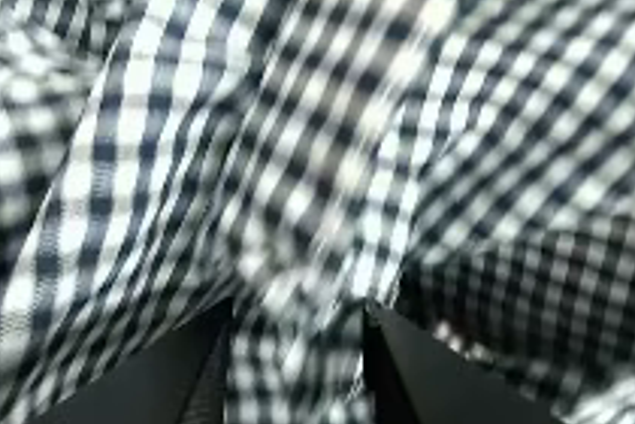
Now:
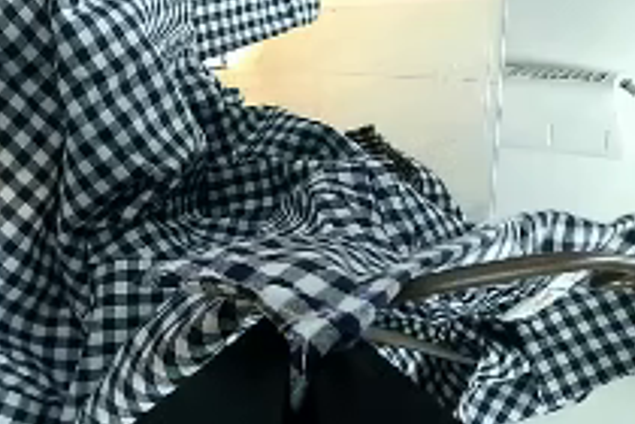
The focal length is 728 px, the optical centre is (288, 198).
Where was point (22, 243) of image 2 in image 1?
out of view
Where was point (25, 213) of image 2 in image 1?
out of view
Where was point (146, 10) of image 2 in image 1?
out of view
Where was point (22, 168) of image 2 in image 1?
out of view
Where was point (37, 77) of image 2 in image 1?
out of view
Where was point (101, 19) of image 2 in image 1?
out of view
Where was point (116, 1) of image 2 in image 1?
out of view
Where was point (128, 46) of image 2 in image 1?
out of view
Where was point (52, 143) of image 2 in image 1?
out of view
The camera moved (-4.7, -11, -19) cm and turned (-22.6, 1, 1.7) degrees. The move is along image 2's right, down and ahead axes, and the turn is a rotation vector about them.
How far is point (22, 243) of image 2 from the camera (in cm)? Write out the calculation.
In image 1: out of view, so can't triangulate
Depth by eye ≈ 32.0 cm
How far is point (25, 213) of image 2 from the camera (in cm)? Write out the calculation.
In image 1: out of view, so can't triangulate
Depth by eye ≈ 31.9 cm
